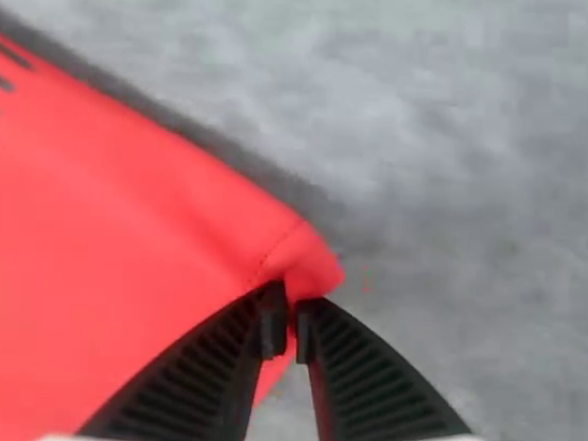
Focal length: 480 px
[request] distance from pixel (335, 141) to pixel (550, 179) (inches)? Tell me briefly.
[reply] 2.1 in or so.
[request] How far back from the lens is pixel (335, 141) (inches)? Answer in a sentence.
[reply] It's about 4.4 in away.
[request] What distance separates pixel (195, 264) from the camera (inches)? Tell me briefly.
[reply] Roughly 4.9 in.
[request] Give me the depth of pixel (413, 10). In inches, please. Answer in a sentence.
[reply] The camera is 3.9 in from pixel (413, 10).
